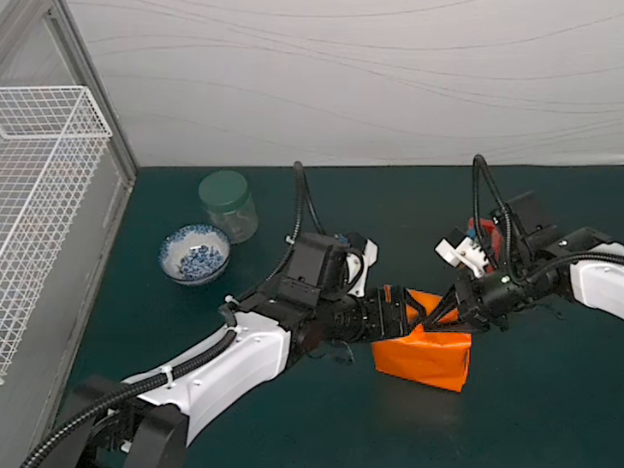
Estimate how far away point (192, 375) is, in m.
0.52
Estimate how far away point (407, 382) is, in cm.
94.2
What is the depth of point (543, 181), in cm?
120.9
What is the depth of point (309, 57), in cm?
109.3
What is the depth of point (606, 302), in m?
0.64
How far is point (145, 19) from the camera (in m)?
1.02
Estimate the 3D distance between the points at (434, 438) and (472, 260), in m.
0.27
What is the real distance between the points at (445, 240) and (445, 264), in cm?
3.4
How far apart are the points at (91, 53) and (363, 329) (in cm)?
70.2
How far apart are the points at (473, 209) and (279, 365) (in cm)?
35.9
